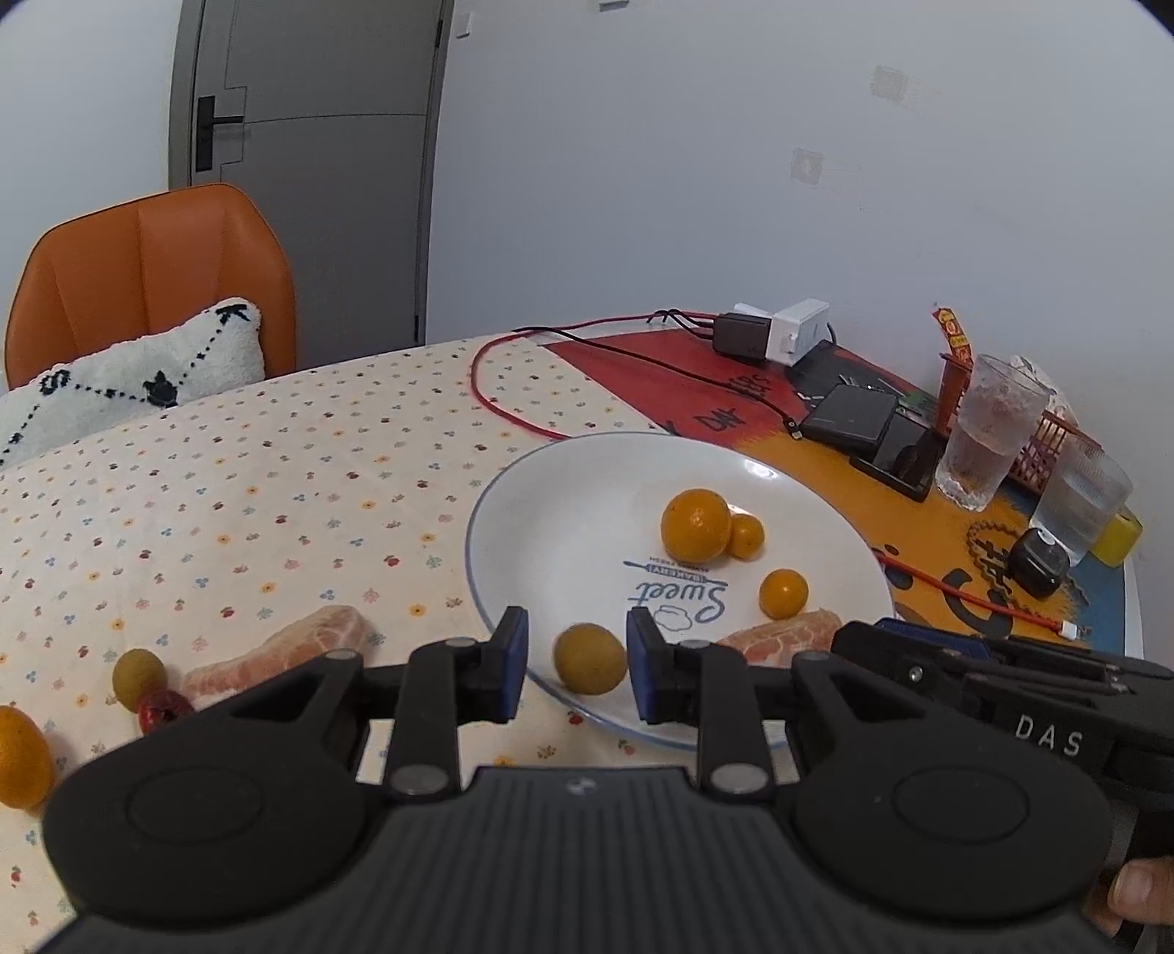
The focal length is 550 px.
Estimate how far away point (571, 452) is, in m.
0.30
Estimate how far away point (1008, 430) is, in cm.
34.1
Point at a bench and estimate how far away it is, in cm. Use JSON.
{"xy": [221, 469], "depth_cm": 30.2}
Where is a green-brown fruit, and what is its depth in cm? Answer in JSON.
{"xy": [138, 676], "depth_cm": 15.7}
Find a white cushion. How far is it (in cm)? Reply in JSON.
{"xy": [125, 381], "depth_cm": 51.1}
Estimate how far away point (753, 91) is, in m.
0.69
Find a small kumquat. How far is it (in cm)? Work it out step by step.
Location: (745, 535)
Edge pixels: (742, 560), (750, 515)
Size in pixels = sqrt((750 - 742)**2 + (560 - 515)**2) = 46 px
Physical size ~ 2.5 cm
Distance = focal length * physical size / size in pixels = 550 * 2.5 / 46 = 29.9 cm
